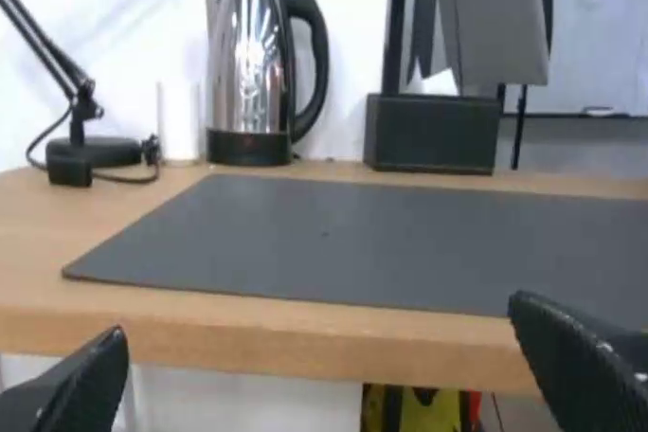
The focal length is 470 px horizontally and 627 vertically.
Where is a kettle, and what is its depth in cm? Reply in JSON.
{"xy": [254, 124], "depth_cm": 73.8}
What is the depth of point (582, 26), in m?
2.412
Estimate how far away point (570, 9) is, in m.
2.400
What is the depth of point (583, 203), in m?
0.547
